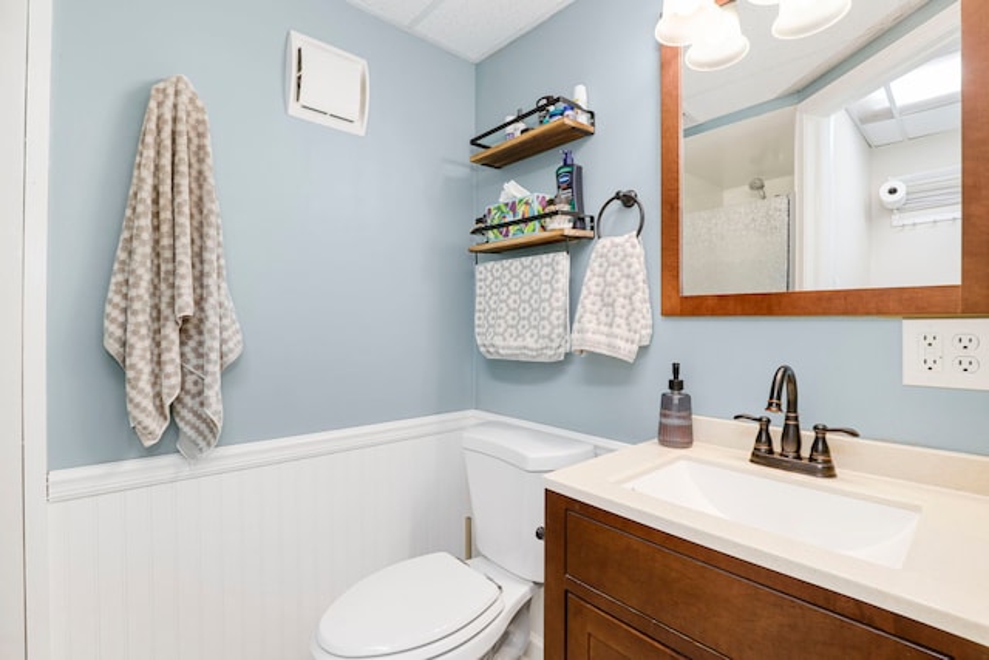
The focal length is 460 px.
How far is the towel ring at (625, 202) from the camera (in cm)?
139.0
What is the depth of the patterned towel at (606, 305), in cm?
136.9
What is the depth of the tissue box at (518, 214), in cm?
160.3
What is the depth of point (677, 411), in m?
1.20
